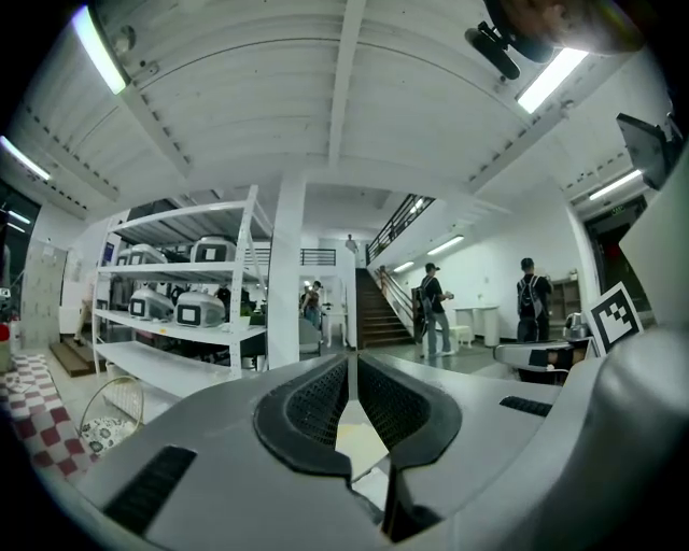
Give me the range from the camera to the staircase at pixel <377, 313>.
4.278 meters.

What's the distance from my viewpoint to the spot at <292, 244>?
1.381 meters.

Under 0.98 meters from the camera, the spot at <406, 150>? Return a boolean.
False

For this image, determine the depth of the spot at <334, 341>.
3.697 meters.

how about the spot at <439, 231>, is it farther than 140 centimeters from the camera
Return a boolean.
True

